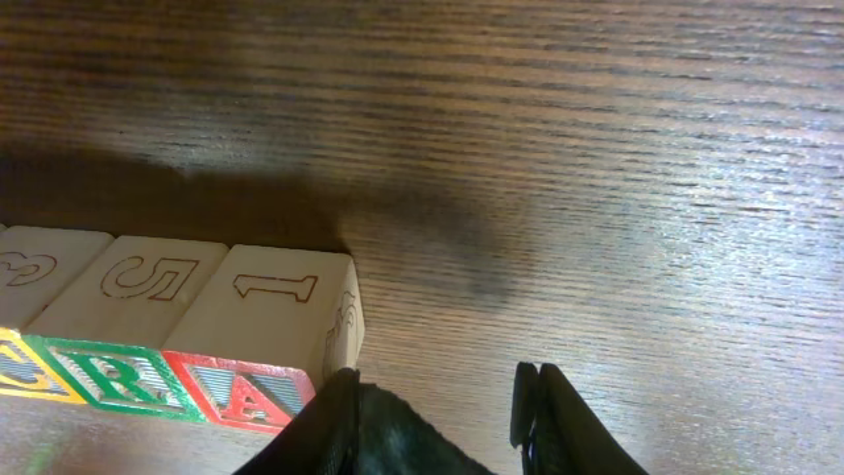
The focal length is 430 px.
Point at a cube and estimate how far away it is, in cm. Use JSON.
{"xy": [268, 334], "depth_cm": 7.9}
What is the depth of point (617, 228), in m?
0.086
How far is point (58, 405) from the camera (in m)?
0.181
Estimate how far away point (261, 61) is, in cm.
7.3
